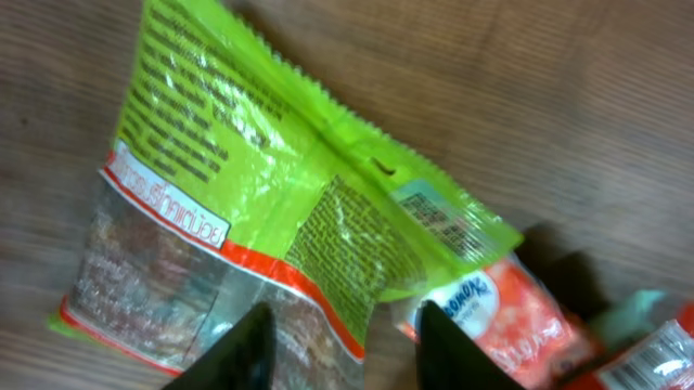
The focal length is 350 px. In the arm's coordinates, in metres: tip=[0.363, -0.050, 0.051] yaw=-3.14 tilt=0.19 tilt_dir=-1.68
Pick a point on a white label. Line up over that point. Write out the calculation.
White label: pixel (179, 210)
Where the gripper would land: (343, 283)
Error right in the picture ≈ -0.054 m
Error up in the picture ≈ 0.022 m
Picture right, in the arm's axes = (cos(yaw), sin(yaw)) = (cos(-3.14), sin(-3.14)) = (-1.000, -0.002)
Picture up, in the arm's axes = (-sin(yaw), cos(yaw)) = (0.002, -1.000)
Move = error right · picture right + error up · picture up = -0.054 · (-1.000, -0.002) + 0.022 · (0.002, -1.000) = (0.054, -0.022) m
Target = tip + move = (0.363, -0.050) + (0.054, -0.022) = (0.417, -0.072) m
Distance to move = √(0.054² + (-0.022)²) = 0.058 m
Lined up before the move (within 0.02 m)? 0.058 ≥ 0.02, so no
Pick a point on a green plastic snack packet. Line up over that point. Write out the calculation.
Green plastic snack packet: pixel (271, 206)
Where the gripper would land: (343, 283)
Error right in the picture ≈ -0.023 m
Error up in the picture ≈ 0.025 m
Picture right, in the arm's axes = (cos(yaw), sin(yaw)) = (cos(-3.14), sin(-3.14)) = (-1.000, -0.002)
Picture up, in the arm's axes = (-sin(yaw), cos(yaw)) = (0.002, -1.000)
Move = error right · picture right + error up · picture up = -0.023 · (-1.000, -0.002) + 0.025 · (0.002, -1.000) = (0.023, -0.025) m
Target = tip + move = (0.363, -0.050) + (0.023, -0.025) = (0.386, -0.075) m
Distance to move = √(0.023² + (-0.025)²) = 0.034 m
Lined up before the move (within 0.02 m)? 0.034 ≥ 0.02, so no
